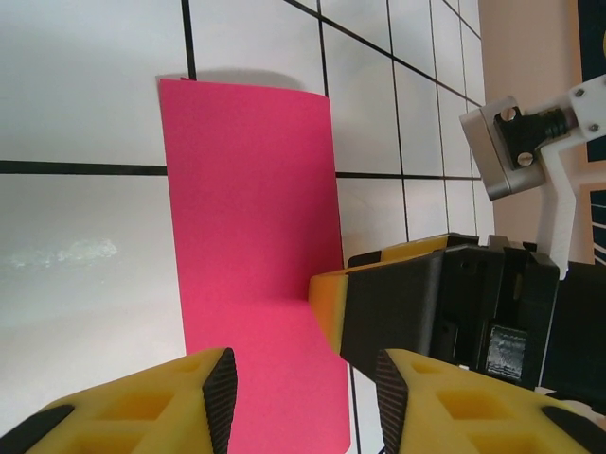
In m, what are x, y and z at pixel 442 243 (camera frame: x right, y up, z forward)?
(0.079, -0.008, 0.208)

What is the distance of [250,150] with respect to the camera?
18.4cm

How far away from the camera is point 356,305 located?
0.153m

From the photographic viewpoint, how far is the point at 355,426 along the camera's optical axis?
24.7 cm

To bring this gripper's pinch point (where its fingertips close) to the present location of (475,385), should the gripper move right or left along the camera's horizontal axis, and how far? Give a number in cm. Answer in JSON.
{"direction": "right", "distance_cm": 3.2}

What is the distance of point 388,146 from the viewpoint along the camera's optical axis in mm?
298

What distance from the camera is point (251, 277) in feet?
0.593

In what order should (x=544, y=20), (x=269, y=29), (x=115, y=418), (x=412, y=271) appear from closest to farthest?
(x=115, y=418)
(x=412, y=271)
(x=269, y=29)
(x=544, y=20)

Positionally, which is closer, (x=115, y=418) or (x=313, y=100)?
(x=115, y=418)

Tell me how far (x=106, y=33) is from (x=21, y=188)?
64 mm

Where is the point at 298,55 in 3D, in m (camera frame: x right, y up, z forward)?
(-0.001, 0.102, 0.218)

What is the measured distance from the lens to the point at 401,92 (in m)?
0.321

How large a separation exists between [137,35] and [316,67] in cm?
11.6

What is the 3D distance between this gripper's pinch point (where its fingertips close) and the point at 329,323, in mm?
69

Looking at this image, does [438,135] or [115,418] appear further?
[438,135]

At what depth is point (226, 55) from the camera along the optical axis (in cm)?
17.7

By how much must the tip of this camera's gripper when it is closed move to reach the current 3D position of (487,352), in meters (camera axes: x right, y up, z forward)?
(0.065, -0.010, 0.040)

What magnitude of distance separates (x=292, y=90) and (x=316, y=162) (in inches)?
1.67

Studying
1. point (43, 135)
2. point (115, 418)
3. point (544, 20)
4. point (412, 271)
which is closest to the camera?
point (115, 418)

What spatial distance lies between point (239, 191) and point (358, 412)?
6.78 inches

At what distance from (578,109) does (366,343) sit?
0.393 feet

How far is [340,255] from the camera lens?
0.769 ft

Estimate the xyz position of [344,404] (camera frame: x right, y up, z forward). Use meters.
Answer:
(0.026, -0.108, 0.229)

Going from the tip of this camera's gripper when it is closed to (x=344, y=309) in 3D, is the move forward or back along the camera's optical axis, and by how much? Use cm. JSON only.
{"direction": "forward", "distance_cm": 6.2}

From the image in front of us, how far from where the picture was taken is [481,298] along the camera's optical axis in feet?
0.443

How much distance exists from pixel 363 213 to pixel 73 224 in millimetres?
185

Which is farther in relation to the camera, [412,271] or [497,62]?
[497,62]
